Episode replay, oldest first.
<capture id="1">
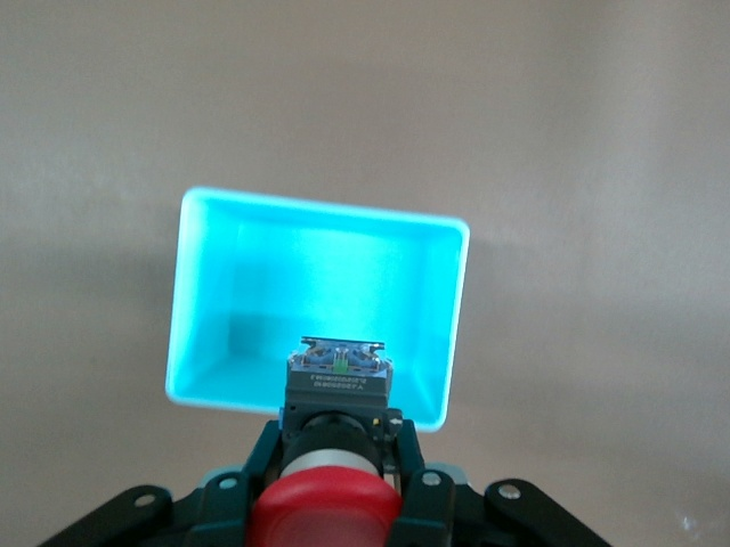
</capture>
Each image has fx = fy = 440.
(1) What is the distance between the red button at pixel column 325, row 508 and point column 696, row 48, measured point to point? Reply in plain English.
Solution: Estimated: 35.0 cm.
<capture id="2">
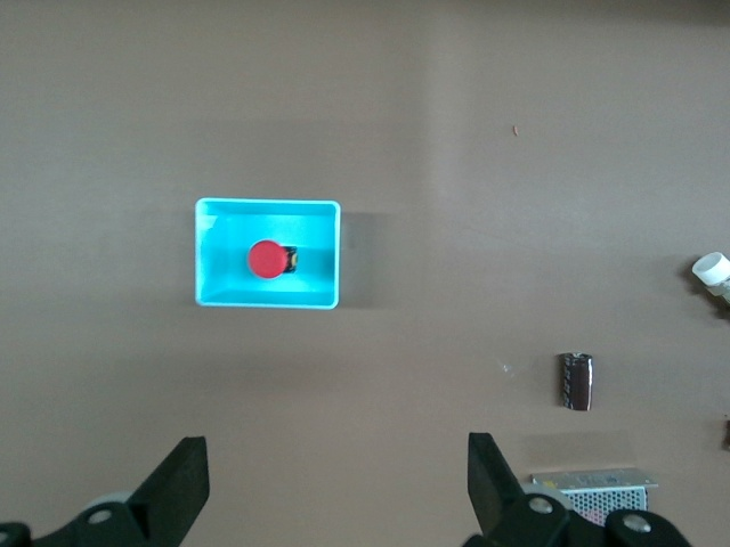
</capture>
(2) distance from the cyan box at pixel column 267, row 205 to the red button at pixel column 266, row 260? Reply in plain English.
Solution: Approximately 6.6 cm.
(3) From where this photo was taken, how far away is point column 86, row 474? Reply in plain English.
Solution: 53.1 cm, roughly.
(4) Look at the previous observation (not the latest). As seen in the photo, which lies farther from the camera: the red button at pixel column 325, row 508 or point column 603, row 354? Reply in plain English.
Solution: That's point column 603, row 354.
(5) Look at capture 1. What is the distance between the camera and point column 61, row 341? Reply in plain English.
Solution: 29.0 cm from the camera.
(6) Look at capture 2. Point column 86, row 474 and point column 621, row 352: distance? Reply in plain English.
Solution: Somewhere around 65.8 cm.
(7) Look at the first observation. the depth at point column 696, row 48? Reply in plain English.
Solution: 28.3 cm.
